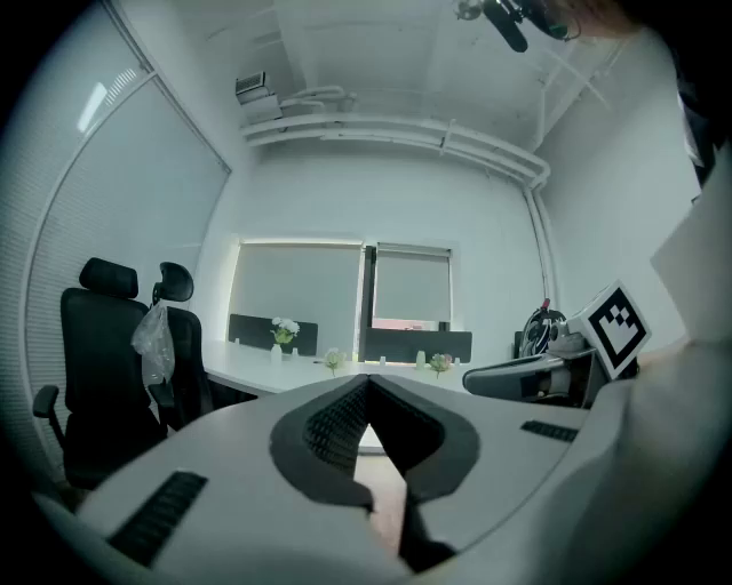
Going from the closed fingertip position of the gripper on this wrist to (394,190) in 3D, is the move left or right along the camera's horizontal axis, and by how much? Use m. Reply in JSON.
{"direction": "right", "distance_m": 0.257}

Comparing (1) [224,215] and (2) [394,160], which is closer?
(1) [224,215]

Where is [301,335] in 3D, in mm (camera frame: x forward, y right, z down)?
(1197, -470, 318)

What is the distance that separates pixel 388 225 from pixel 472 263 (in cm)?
81.0

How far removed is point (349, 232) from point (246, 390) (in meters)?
1.278

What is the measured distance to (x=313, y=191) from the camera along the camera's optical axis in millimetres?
1479

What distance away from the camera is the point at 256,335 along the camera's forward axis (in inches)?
47.47

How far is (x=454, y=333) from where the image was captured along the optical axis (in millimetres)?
1160

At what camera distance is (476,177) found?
5.053ft

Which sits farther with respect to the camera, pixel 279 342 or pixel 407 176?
pixel 407 176

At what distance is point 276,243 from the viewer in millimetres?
1522

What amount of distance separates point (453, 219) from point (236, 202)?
2.139m

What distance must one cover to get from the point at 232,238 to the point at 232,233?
0.056 metres

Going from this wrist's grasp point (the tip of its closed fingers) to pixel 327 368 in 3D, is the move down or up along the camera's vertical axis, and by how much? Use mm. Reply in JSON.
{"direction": "down", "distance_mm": 404}

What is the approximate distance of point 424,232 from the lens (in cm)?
140.6

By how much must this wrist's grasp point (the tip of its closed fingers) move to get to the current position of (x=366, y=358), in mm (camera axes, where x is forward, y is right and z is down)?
(1049, -3, 411)

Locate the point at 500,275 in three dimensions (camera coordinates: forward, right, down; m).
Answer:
(1.340, 1.224, -0.146)

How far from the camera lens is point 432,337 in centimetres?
116.1

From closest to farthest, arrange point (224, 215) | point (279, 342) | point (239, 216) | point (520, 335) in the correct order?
point (279, 342)
point (520, 335)
point (224, 215)
point (239, 216)

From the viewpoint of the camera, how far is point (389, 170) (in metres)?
1.529

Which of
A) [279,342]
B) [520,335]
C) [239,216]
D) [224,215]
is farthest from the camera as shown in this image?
[239,216]

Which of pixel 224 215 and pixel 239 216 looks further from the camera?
pixel 239 216

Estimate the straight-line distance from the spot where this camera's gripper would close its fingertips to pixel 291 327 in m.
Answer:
0.919

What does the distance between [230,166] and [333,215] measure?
118.7 cm

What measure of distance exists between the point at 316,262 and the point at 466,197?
1619 millimetres

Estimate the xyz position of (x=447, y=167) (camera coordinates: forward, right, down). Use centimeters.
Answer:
(155.5, 90.0, -137.5)

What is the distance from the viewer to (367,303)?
5.006 feet
